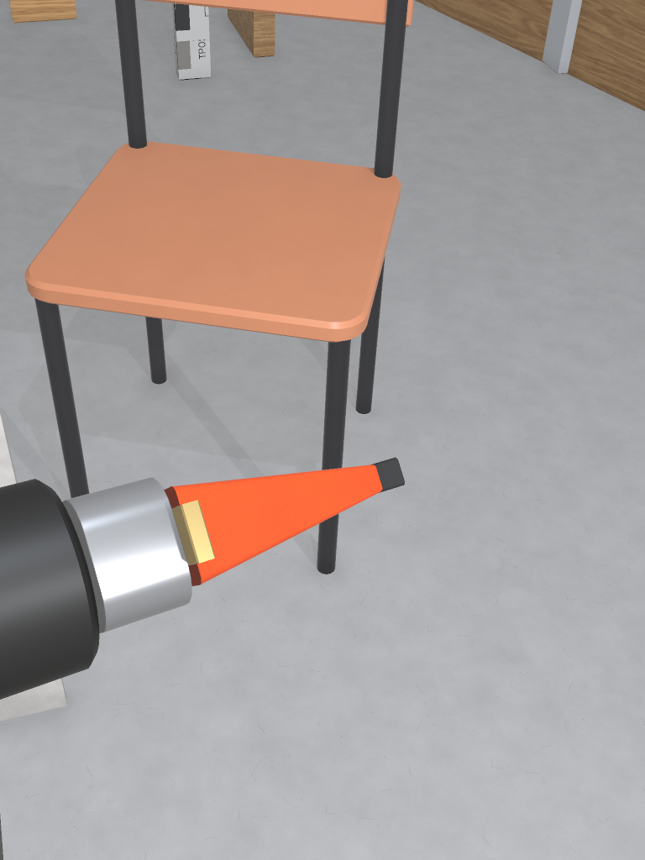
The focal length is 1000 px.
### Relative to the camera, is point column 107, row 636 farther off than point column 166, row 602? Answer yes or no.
Yes

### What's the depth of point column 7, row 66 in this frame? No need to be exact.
About 2.9m

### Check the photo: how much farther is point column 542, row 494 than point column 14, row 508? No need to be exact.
About 1.4m

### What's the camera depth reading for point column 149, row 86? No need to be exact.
About 2.8m

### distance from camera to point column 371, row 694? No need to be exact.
About 1.4m

